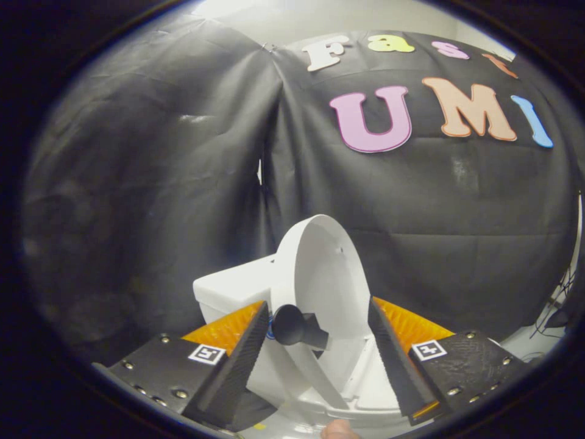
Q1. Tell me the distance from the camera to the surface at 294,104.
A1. 797 mm.

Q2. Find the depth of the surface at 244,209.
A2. 634 mm.

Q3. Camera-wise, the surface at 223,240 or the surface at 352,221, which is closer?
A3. The surface at 223,240.

